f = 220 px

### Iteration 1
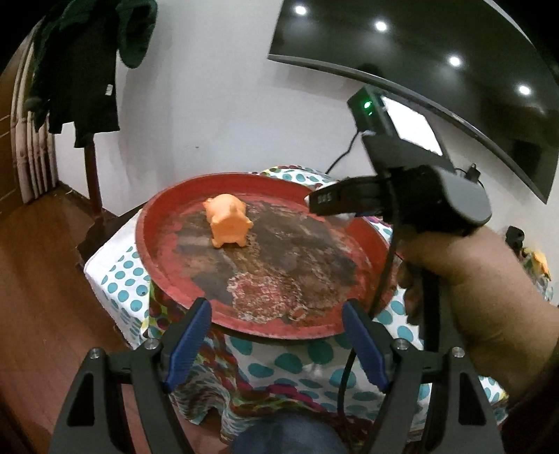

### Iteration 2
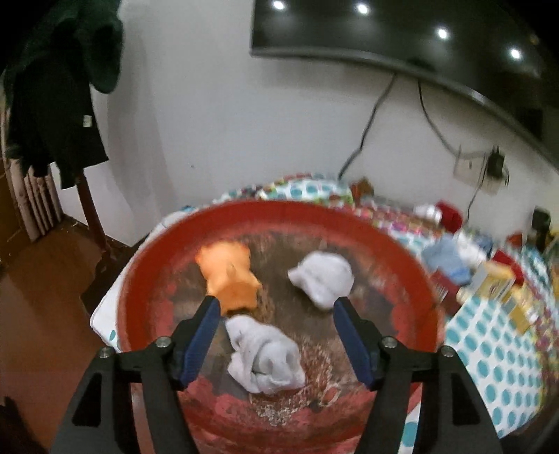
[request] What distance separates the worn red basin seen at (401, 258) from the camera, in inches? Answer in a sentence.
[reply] The worn red basin seen at (401, 258) sits about 9.6 inches away.
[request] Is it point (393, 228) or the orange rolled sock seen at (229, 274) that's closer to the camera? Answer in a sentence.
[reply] That would be the orange rolled sock seen at (229, 274).
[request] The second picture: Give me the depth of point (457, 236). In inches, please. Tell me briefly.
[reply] Close to 10.7 inches.
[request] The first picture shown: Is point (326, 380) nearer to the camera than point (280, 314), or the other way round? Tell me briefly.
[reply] Going with point (326, 380).
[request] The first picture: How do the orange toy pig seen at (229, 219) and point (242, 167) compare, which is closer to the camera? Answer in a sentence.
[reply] The nearer one is the orange toy pig seen at (229, 219).
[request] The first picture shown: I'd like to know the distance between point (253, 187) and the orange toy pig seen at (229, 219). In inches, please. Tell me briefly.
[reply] About 7.0 inches, straight-line.
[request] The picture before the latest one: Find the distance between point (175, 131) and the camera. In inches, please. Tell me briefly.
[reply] Approximately 26.4 inches.
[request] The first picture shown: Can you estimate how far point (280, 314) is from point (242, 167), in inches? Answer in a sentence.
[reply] I get 22.5 inches.
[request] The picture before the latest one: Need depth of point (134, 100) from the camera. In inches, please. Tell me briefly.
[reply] 25.3 inches.
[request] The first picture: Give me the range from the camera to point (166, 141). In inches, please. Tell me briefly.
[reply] Roughly 27.7 inches.
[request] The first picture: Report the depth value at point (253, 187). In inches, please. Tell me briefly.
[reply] 15.6 inches from the camera.
